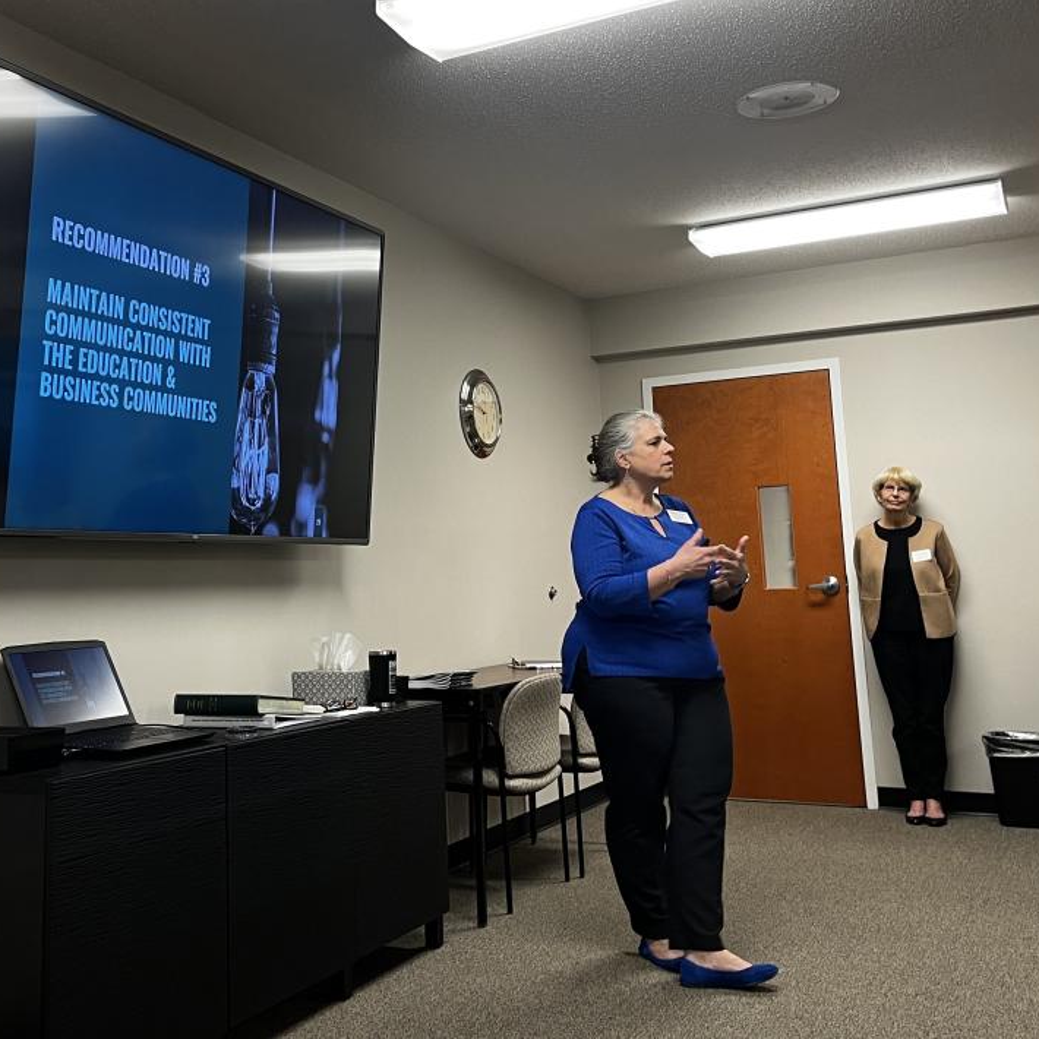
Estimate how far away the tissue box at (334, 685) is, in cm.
317.4
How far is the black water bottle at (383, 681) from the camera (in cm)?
332.8
